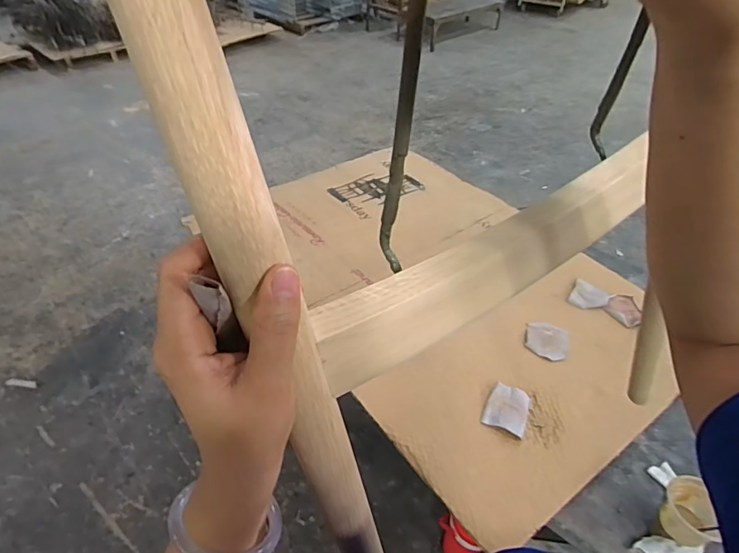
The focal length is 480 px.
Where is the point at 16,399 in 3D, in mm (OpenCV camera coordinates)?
(-1305, 457, 1762)

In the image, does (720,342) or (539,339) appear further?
(539,339)

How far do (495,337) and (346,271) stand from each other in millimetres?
496

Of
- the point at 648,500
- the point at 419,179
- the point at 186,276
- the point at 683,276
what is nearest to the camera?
the point at 186,276

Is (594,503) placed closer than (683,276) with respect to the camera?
No

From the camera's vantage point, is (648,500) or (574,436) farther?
(574,436)

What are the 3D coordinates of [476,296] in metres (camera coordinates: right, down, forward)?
(0.079, 0.015, 0.350)

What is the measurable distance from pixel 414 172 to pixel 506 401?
42.67 inches

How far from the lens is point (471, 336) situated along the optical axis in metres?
1.229

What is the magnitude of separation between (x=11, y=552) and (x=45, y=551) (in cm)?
10.7

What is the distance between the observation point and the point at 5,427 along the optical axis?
1705 millimetres

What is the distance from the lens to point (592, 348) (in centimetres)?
127.2

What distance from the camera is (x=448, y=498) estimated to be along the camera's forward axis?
0.944m

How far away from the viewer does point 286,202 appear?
1767mm

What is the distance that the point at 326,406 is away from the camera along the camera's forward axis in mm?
295

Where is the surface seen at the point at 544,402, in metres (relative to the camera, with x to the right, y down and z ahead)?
(0.414, 0.298, 1.127)

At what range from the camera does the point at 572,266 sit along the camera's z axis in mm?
1448

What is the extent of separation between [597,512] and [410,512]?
0.786 m

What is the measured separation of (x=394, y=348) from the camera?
0.323 m

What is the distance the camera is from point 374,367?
31.8cm

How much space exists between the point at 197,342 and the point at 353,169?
1777 millimetres

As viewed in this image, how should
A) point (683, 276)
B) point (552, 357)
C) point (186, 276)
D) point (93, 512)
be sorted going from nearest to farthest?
point (186, 276) < point (683, 276) < point (552, 357) < point (93, 512)

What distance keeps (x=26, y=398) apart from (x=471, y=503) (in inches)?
66.48
